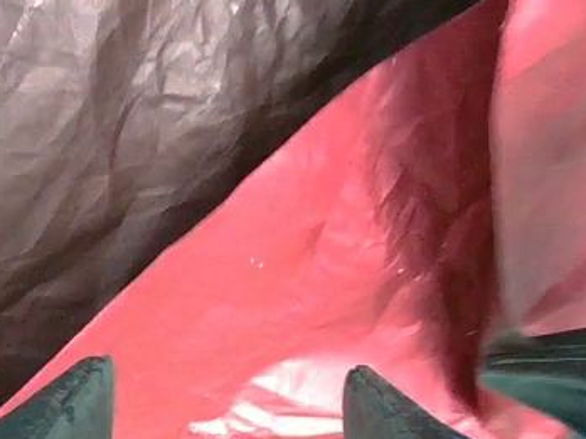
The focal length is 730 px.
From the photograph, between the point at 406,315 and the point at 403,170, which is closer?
the point at 403,170

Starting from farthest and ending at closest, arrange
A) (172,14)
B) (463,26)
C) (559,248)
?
1. (559,248)
2. (463,26)
3. (172,14)

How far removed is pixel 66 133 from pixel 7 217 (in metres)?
0.030

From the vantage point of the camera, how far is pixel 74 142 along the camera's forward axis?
20.9cm

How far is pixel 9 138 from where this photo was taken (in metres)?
0.201

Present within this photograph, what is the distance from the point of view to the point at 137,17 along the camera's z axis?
205mm

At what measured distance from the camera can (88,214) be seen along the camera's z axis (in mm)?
218

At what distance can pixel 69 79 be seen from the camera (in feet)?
0.664

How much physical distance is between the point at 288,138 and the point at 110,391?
0.375 feet

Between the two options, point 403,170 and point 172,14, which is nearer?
point 172,14

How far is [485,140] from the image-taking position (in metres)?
0.258

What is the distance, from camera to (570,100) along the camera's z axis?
0.774 feet

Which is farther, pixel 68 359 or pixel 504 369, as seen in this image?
pixel 504 369

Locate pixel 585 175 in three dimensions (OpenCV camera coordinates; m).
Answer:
(0.097, -0.014, 0.252)

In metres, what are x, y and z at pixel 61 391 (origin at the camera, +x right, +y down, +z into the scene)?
(-0.039, 0.029, 0.118)

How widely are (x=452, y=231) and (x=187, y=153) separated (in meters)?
0.101

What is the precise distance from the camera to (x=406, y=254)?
262 mm

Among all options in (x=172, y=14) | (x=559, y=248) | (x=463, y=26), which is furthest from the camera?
(x=559, y=248)

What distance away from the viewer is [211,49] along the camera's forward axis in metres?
0.218

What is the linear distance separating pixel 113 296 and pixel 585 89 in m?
0.162

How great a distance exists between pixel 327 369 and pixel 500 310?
6.5 centimetres

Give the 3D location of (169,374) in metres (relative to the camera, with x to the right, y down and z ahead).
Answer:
(-0.041, 0.052, 0.237)
